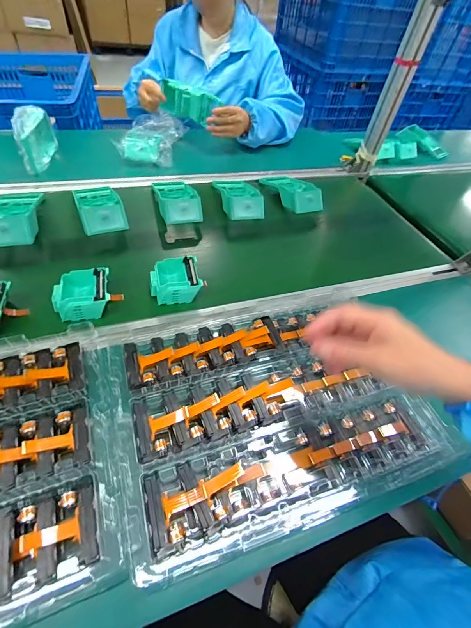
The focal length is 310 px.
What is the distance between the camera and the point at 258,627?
1.465ft

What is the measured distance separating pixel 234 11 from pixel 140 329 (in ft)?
3.69

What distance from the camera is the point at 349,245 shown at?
1.10m

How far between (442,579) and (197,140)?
1071mm

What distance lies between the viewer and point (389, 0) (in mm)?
1623

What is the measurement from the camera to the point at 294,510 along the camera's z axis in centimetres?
32.0

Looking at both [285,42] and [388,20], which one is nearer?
[388,20]

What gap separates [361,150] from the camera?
0.96 meters

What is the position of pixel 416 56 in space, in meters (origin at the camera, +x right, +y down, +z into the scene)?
(0.449, -0.640, 0.778)

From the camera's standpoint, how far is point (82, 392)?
0.36 m

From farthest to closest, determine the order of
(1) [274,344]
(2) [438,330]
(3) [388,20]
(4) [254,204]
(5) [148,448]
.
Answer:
(3) [388,20] → (2) [438,330] → (4) [254,204] → (1) [274,344] → (5) [148,448]

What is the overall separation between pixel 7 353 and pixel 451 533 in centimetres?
123.9

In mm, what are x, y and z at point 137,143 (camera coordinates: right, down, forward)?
(-246, -427, 783)

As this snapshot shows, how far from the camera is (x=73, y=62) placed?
1.42 metres

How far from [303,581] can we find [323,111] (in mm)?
2411

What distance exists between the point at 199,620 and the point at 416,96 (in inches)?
113.64

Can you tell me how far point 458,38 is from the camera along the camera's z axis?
1.96 meters

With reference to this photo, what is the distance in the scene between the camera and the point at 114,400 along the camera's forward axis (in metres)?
0.37

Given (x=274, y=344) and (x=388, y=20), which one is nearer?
(x=274, y=344)

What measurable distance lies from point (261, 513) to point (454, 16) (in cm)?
276.0

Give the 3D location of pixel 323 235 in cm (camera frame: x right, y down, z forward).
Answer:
(33.5, -29.9, 119.7)

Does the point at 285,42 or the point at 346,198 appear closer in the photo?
the point at 346,198

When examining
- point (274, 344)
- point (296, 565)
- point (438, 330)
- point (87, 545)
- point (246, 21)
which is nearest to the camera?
point (87, 545)
